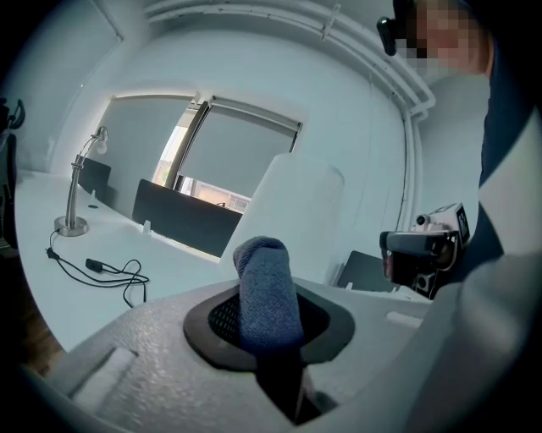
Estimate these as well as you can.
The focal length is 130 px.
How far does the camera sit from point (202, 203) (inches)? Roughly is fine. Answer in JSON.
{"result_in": 22}
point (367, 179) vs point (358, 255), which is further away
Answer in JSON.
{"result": "point (367, 179)"}
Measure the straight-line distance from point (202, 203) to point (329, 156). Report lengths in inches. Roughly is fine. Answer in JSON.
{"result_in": 30}
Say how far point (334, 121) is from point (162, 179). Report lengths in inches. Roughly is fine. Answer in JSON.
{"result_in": 51}
